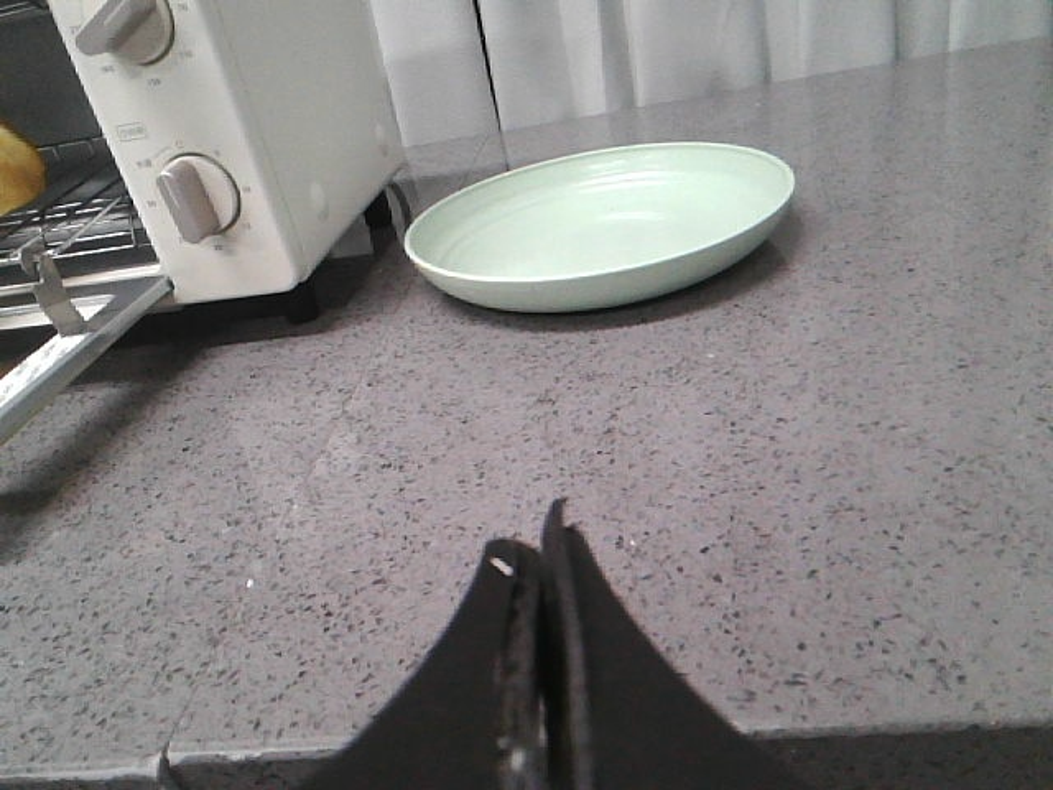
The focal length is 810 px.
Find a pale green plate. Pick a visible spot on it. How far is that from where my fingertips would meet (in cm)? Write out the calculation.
Where the fingertips would meet: at (542, 598), depth ≈ 11.7 cm
Pale green plate: at (612, 226), depth ≈ 45.1 cm
Ahead = object depth - fingertip depth = 45.1 - 11.7 = 33.4 cm
Right of the fingertips ≈ 4.8 cm
Down from the fingertips ≈ -11.5 cm
Distance = sqrt(ahead^2 + right^2 + down^2) = sqrt(33.4^2 + 4.8^2 + (-11.5)^2) = 35.6 cm
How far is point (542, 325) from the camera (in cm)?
36.5
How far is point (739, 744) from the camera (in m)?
0.066
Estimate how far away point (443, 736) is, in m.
0.068
